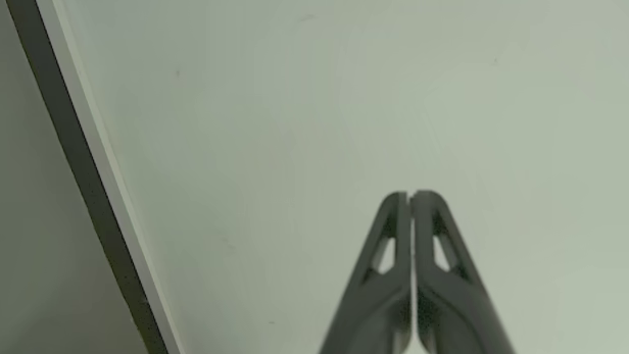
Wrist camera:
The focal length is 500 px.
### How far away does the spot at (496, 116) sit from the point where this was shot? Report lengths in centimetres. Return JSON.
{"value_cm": 64.2}

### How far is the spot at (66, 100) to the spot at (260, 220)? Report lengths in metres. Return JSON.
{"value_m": 0.319}

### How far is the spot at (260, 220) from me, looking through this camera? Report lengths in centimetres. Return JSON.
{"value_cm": 81.1}

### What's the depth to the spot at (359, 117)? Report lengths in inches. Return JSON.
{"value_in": 26.7}

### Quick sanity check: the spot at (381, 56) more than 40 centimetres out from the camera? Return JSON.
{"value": true}

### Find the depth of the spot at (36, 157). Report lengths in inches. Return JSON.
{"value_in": 29.1}

